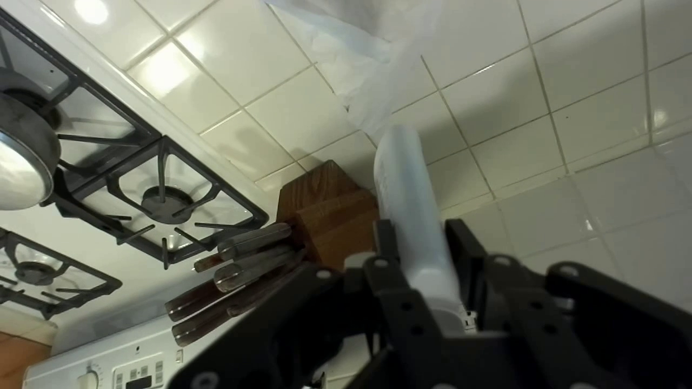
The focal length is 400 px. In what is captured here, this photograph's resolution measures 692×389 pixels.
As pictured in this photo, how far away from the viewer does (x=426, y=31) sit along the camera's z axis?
443mm

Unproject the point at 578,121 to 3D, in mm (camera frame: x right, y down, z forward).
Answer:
(315, -104, 546)

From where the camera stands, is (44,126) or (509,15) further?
(44,126)

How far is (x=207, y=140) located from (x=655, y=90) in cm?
59.6

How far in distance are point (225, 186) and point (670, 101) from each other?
63.9 centimetres

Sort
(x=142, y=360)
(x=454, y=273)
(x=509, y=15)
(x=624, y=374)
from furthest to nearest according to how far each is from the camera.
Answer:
(x=142, y=360) > (x=509, y=15) > (x=454, y=273) > (x=624, y=374)

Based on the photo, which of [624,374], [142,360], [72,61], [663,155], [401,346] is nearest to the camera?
[401,346]

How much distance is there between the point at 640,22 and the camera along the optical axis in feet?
1.45

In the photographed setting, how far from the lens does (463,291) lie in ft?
0.49

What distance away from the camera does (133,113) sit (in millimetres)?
522

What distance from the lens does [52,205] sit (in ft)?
2.16

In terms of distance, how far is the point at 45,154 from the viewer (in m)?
0.48

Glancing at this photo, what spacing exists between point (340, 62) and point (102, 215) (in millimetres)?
426

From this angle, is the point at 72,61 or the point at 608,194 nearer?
the point at 72,61

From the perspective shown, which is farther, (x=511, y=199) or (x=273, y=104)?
(x=511, y=199)

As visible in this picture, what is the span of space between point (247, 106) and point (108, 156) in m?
0.23

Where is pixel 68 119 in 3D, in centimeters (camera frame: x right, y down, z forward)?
(-38.3, -10.7, 54.2)

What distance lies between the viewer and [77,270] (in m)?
0.81

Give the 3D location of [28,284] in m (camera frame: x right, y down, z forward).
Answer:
(-0.680, 0.185, 0.842)

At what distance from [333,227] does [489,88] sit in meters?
0.26

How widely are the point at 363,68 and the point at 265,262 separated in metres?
0.26

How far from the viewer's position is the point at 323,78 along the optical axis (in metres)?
0.49

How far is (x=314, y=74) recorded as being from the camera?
0.48m
